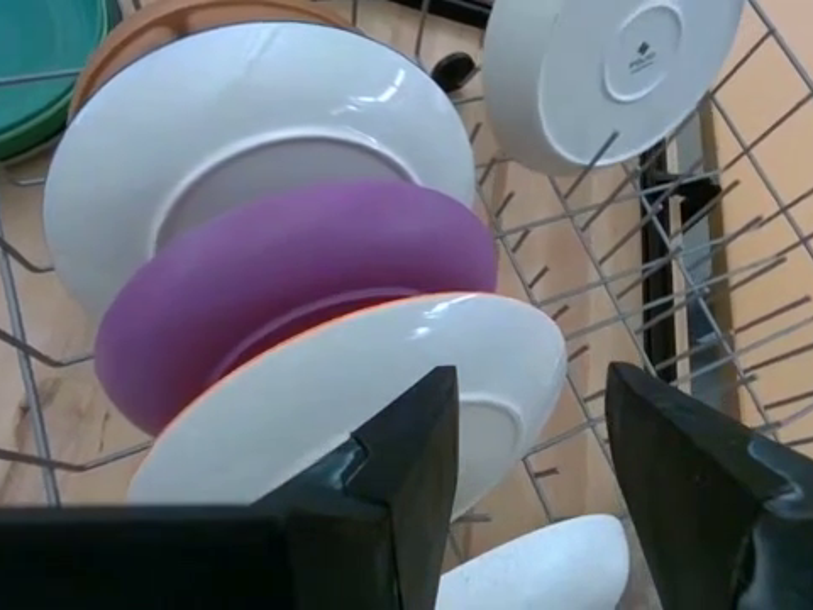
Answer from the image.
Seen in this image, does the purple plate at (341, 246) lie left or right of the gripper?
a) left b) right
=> a) left
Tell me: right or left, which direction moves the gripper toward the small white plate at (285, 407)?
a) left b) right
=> a) left
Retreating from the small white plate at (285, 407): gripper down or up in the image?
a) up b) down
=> a) up
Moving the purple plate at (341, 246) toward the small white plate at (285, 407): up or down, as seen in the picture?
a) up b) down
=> b) down
